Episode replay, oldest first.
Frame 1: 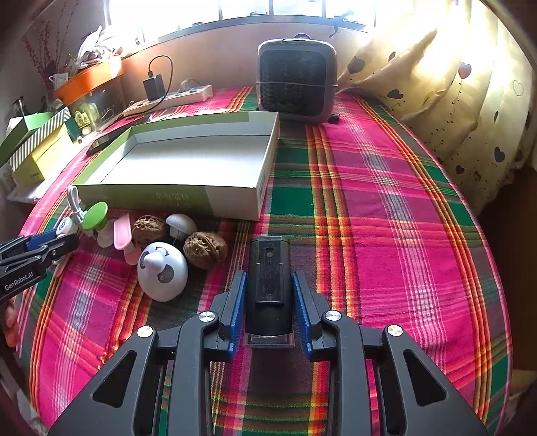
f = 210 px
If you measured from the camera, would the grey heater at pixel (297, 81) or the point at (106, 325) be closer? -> The point at (106, 325).
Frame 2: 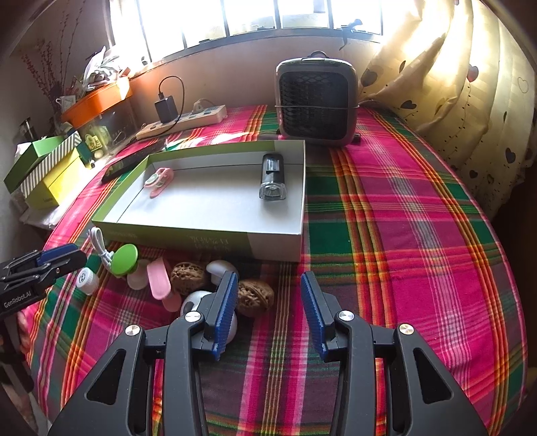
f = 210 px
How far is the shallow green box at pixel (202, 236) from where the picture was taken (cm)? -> 15.8 cm.
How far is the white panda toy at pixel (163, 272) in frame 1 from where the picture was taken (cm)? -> 11.8 cm.
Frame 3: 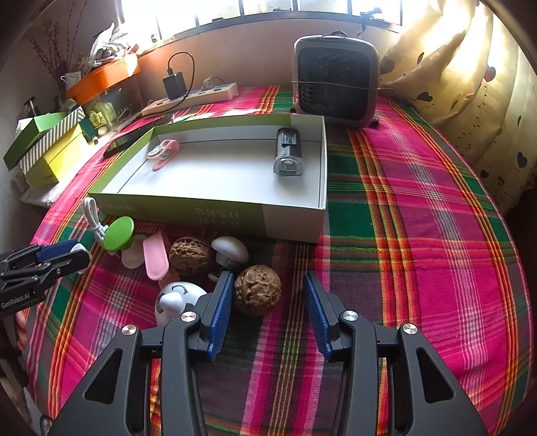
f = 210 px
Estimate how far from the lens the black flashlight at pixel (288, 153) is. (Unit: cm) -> 18.1 cm.
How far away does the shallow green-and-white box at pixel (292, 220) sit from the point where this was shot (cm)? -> 12.9 cm.
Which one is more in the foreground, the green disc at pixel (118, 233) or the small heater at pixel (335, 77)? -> The green disc.
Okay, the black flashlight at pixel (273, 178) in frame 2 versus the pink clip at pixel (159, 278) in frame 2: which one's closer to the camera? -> The pink clip.
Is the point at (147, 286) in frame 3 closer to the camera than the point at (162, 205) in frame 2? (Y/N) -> Y.
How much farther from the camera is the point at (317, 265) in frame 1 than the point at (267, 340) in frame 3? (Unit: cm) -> 3.3 cm.
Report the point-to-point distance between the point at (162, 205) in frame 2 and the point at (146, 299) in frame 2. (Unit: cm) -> 12.5 cm.
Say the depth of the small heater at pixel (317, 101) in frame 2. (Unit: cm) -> 23.4 cm.
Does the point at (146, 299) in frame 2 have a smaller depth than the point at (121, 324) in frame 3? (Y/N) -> N.
